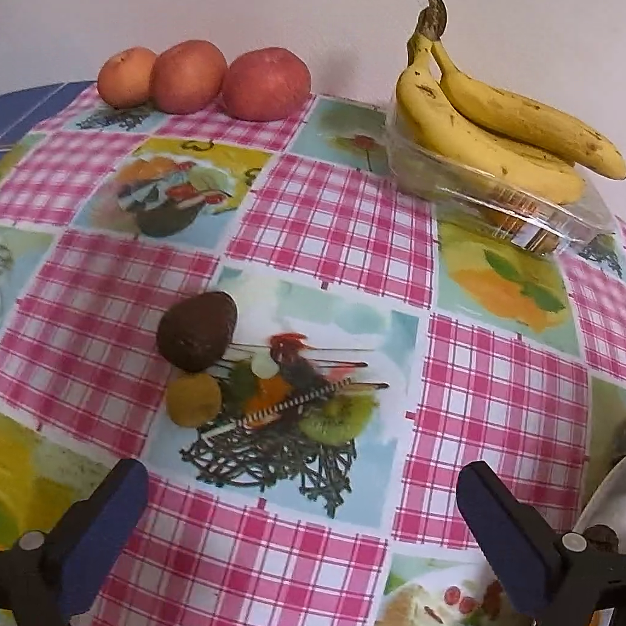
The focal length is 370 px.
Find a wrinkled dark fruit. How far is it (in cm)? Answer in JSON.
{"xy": [194, 334], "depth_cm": 16.2}
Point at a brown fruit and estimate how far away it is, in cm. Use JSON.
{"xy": [187, 75], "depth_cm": 25.3}
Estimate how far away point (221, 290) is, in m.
0.201
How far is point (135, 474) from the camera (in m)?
0.093
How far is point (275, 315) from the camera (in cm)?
19.7
